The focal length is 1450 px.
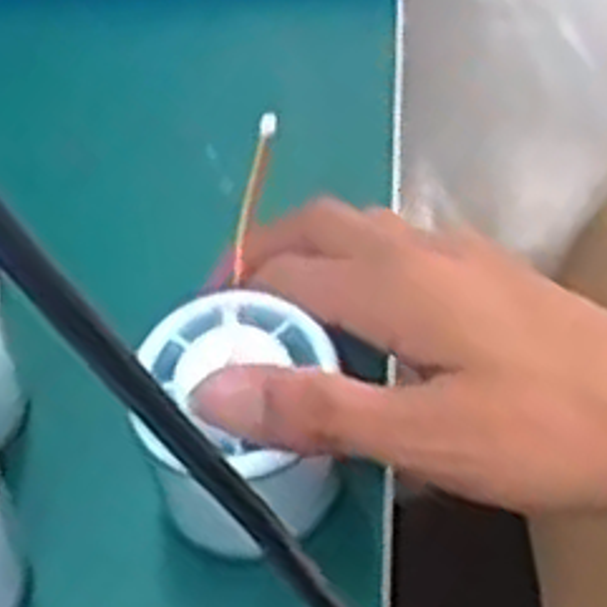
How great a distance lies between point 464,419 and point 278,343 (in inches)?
2.46

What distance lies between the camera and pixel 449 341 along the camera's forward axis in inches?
15.14

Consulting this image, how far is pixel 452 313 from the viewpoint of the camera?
1.275 ft

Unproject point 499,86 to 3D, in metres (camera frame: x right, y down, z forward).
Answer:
(0.119, -0.131, 0.868)

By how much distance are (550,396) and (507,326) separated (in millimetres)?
23

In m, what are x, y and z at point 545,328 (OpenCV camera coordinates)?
(0.064, 0.007, 0.385)

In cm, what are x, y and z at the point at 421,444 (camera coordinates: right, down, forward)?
(3.0, 3.6, 37.3)

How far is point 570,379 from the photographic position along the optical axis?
0.376 meters

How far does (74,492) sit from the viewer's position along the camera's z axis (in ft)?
1.494

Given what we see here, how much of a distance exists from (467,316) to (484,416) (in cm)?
3.0

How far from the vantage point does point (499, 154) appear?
893 millimetres

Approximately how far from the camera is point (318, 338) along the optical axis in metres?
0.408

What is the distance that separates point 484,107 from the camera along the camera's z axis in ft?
2.884

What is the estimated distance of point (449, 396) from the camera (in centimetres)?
37.2

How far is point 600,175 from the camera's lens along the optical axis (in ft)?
2.918
